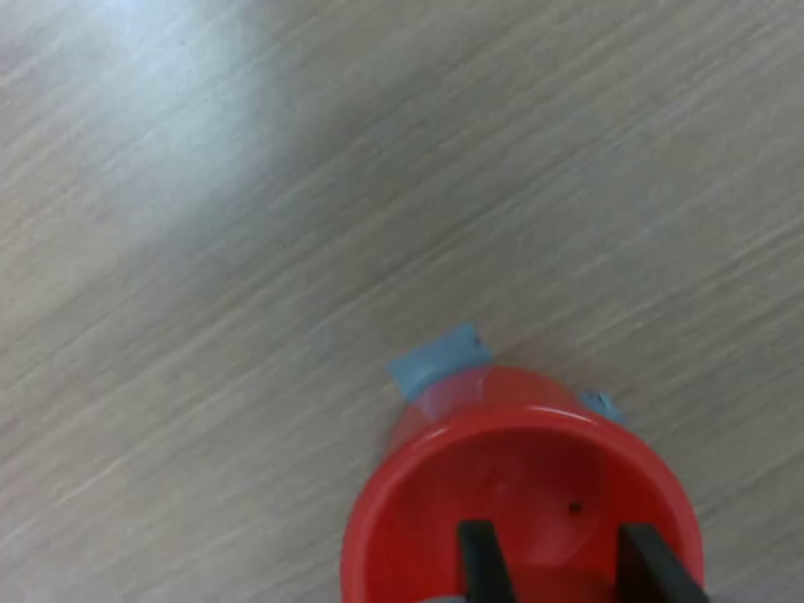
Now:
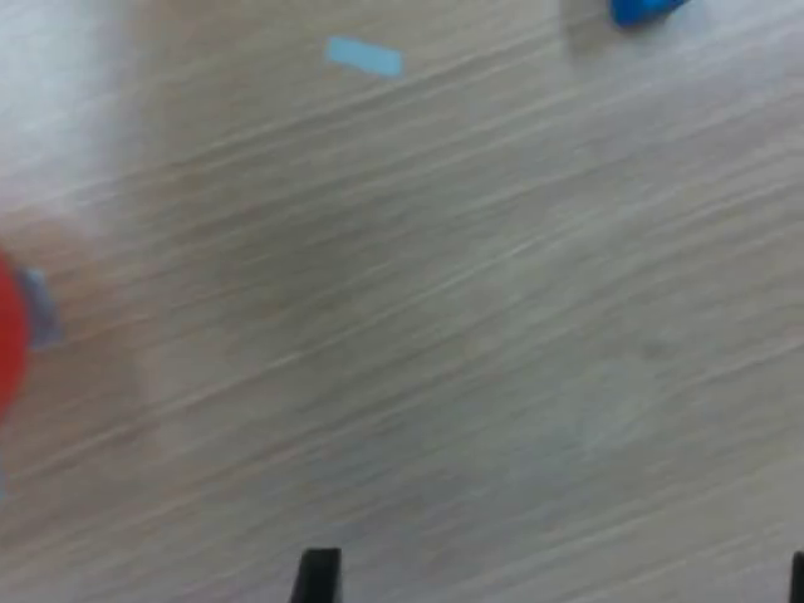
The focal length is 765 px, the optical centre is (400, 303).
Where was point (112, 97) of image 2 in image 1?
[648, 230]
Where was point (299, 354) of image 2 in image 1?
out of view
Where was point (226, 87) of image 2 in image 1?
[749, 197]
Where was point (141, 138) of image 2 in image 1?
[677, 260]
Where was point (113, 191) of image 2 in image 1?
[658, 311]
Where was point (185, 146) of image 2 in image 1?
[717, 258]
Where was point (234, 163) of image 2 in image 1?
[763, 264]
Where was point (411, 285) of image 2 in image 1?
out of view
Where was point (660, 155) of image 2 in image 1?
out of view
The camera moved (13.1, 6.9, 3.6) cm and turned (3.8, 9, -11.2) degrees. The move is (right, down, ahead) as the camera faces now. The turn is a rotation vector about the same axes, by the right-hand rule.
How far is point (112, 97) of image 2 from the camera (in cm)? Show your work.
In image 1: (648, 230)
Lens distortion: small
Without the rotation = (648, 230) rotated by (-3.8, -9, 11.2) degrees = (525, 319)
Parallax in x = 525 - 112 = 413 px
Pixels from centre = 525 - 400 = 125 px
Depth = (focal length · move right - pixels from centre · move ahead) / parallax = (765 · 13.1 - 125 · 3.6) / 413 = (10021.5 - 450) / 413 = 9571.5 / 413 = 23.2 cm
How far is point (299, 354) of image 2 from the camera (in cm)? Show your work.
In image 1: out of view, so can't triangulate
Depth ≈ 25.1 cm
